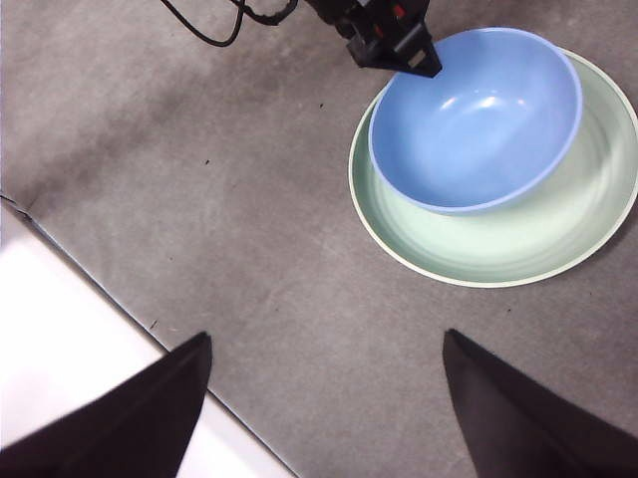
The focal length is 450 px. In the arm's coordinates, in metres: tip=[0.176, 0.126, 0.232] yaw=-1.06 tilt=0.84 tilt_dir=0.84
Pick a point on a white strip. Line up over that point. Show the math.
White strip: at (70, 340)
Going straight down, the gripper lands at: (429, 401)
Gap right in the image ~ -0.318 m
Gap up in the image ~ 0.055 m
Image right, in the arm's axes = (cos(yaw), sin(yaw)) = (cos(-1.06), sin(-1.06)) = (0.489, -0.872)
Image up, in the arm's axes = (-sin(yaw), cos(yaw)) = (0.872, 0.489)
Move = gap right * image right + gap up * image up = -0.318 * (0.489, -0.872) + 0.055 * (0.872, 0.489) = (-0.108, 0.304) m
Goal = tip + move = (0.176, 0.126) + (-0.108, 0.304) = (0.068, 0.430) m
Length of the move = sqrt((-0.108)**2 + 0.304**2) = 0.323 m
Lined up before moving (within 0.02 m)? 0.323 >= 0.02, so no
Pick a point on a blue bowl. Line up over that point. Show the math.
Blue bowl: at (478, 119)
Going straight down, the gripper lands at: (429, 401)
Gap right in the image ~ 0.057 m
Gap up in the image ~ 0.214 m
Image right, in the arm's axes = (cos(yaw), sin(yaw)) = (cos(-1.06), sin(-1.06)) = (0.489, -0.872)
Image up, in the arm's axes = (-sin(yaw), cos(yaw)) = (0.872, 0.489)
Move = gap right * image right + gap up * image up = 0.057 * (0.489, -0.872) + 0.214 * (0.872, 0.489) = (0.214, 0.055) m
Goal = tip + move = (0.176, 0.126) + (0.214, 0.055) = (0.390, 0.181) m
Length of the move = sqrt(0.214**2 + 0.055**2) = 0.221 m
Lined up before moving (within 0.02 m)? 0.221 >= 0.02, so no
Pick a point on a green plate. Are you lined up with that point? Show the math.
Green plate: at (518, 240)
Going straight down, the gripper lands at: (429, 401)
Gap right in the image ~ 0.073 m
Gap up in the image ~ 0.107 m
Image right, in the arm's axes = (cos(yaw), sin(yaw)) = (cos(-1.06), sin(-1.06)) = (0.489, -0.872)
Image up, in the arm's axes = (-sin(yaw), cos(yaw)) = (0.872, 0.489)
Move = gap right * image right + gap up * image up = 0.073 * (0.489, -0.872) + 0.107 * (0.872, 0.489) = (0.129, -0.011) m
Goal = tip + move = (0.176, 0.126) + (0.129, -0.011) = (0.305, 0.115) m
Length of the move = sqrt(0.129**2 + (-0.011)**2) = 0.129 m
Lined up (within 0.02 m)? 0.129 >= 0.02, so no
